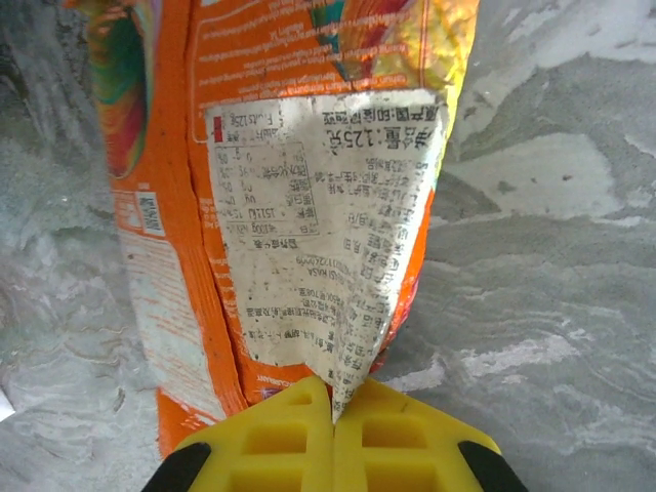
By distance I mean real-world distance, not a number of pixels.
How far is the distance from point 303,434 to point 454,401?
69 millimetres

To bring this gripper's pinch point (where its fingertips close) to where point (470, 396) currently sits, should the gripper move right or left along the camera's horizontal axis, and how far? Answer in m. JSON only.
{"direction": "right", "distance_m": 0.041}

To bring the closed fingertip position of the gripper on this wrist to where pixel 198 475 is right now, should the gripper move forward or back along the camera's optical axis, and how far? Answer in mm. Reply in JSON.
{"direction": "back", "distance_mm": 38}

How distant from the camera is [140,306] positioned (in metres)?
0.182

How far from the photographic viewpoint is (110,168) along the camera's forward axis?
0.161 meters

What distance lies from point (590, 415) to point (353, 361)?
71 mm

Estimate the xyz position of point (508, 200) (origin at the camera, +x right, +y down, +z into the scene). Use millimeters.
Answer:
(44, -11, 98)

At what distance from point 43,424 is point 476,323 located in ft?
1.082

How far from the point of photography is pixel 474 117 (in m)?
0.096

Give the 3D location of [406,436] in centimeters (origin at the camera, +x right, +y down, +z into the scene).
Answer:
(1.4, 3.4, 7.1)

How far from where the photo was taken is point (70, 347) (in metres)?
0.235

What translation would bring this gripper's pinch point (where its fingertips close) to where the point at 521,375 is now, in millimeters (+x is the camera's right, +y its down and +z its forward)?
(52, 0, 16)

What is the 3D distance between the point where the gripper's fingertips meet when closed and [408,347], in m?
0.039

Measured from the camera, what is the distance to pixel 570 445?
0.356 feet

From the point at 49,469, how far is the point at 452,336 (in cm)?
36.0

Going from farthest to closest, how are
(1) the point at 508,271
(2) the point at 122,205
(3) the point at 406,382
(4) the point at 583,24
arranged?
(2) the point at 122,205, (3) the point at 406,382, (1) the point at 508,271, (4) the point at 583,24

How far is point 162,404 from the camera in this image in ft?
0.645

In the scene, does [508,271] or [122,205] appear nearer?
[508,271]

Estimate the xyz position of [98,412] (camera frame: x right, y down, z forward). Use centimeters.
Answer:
(-14.1, 10.2, 24.3)

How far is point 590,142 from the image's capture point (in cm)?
8.6

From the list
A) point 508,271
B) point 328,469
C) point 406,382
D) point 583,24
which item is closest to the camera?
point 328,469

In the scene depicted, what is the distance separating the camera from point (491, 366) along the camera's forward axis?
0.370ft

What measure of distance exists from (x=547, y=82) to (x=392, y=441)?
0.081 meters

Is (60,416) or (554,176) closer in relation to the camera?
(554,176)

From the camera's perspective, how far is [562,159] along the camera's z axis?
0.090 m

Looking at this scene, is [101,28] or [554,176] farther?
[101,28]

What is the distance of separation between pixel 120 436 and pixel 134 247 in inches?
5.51
